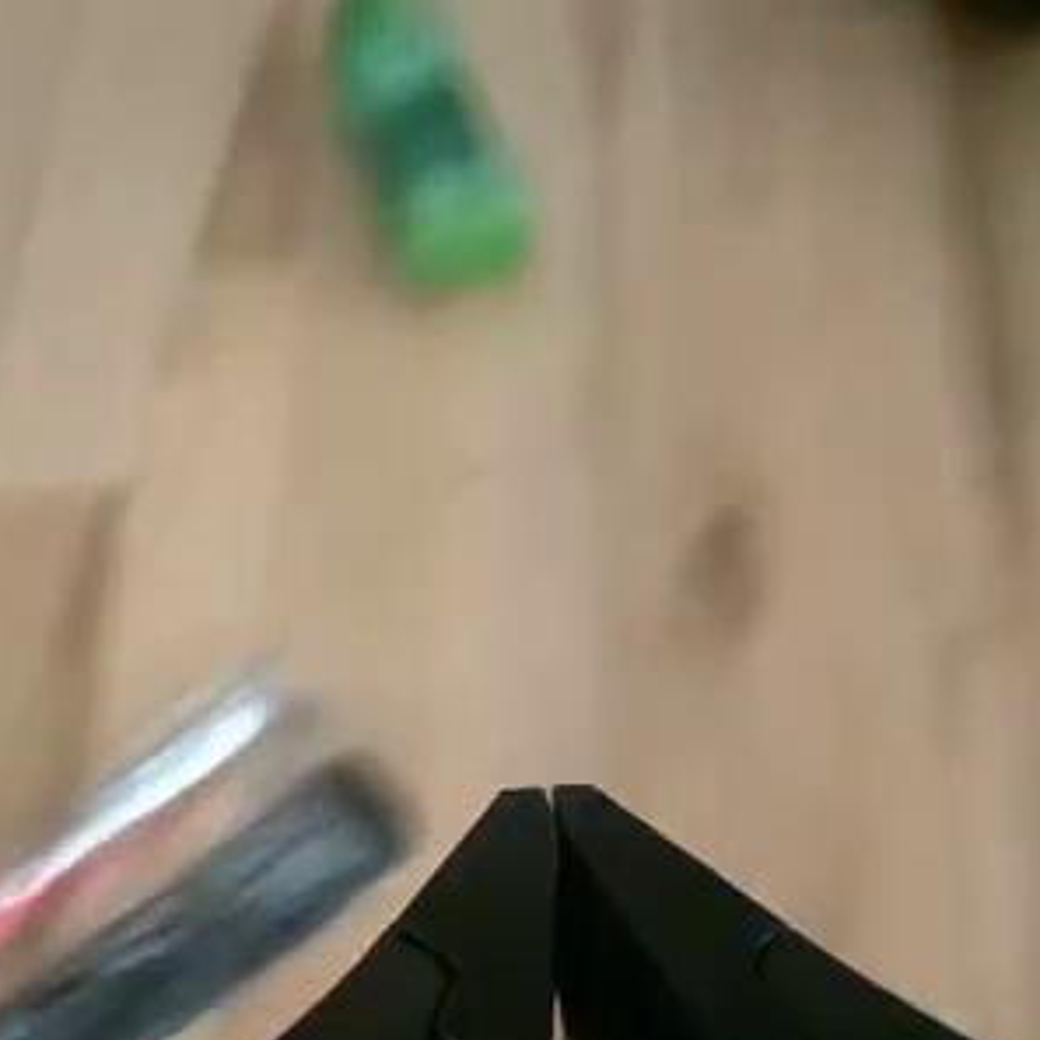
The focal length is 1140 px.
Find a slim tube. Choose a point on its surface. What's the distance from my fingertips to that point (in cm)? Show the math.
Where the fingertips would meet: at (566, 826), depth ≈ 10.9 cm
Slim tube: at (138, 919), depth ≈ 26.8 cm
Forward = object depth − fingertip depth = 26.8 − 10.9 = 15.9 cm
Right of the fingertips ≈ -8.6 cm
Down from the fingertips ≈ 4.9 cm
Total distance = √(forward² + right² + down²) = √(15.9² + (-8.6)² + 4.9²) = 18.7 cm
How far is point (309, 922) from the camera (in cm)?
26.6
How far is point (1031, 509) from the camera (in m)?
0.288
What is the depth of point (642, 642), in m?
0.285
